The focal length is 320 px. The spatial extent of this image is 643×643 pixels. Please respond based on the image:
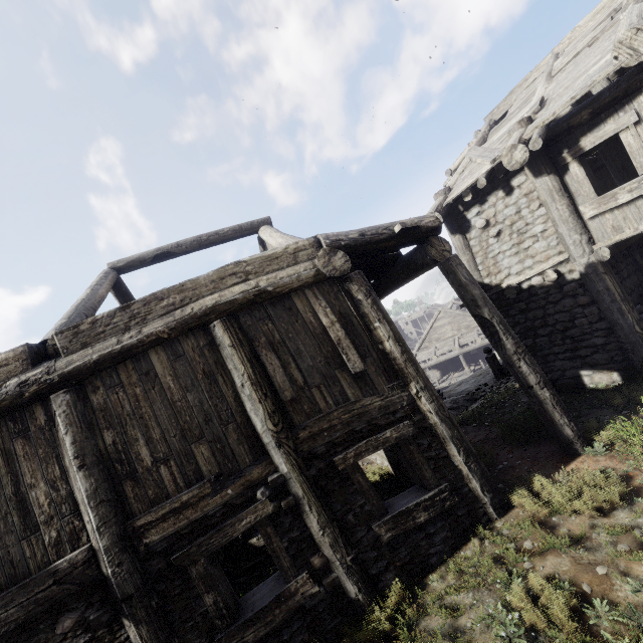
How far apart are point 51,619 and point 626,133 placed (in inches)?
475

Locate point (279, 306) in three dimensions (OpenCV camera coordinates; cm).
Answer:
(-70, -24, 538)

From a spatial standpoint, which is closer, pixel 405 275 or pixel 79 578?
pixel 79 578

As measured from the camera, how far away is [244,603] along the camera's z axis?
4.52 meters

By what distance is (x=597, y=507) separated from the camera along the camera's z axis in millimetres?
4414

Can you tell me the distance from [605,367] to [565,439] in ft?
10.3

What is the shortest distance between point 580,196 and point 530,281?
7.06 feet

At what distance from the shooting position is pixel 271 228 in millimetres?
9438

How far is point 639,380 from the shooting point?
6.73 meters

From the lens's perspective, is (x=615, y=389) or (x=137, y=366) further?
(x=615, y=389)

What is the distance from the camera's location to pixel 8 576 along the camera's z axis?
399cm

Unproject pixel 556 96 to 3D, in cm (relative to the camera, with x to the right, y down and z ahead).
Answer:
(538, -515, 737)

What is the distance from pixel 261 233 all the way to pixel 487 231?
6501 mm

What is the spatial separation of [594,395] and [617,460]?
2.52m

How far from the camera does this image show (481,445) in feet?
25.0

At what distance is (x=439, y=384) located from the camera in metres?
30.0

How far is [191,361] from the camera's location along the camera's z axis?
493cm

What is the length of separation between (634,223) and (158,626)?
1058cm

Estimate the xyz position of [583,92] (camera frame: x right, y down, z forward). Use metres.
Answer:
(4.98, -4.35, 6.11)

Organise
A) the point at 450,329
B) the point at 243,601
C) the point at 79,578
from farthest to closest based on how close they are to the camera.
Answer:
the point at 450,329
the point at 243,601
the point at 79,578

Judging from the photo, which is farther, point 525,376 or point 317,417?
point 525,376

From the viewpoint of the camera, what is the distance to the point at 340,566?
14.8 feet

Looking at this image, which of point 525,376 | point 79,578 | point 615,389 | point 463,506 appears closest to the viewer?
point 79,578
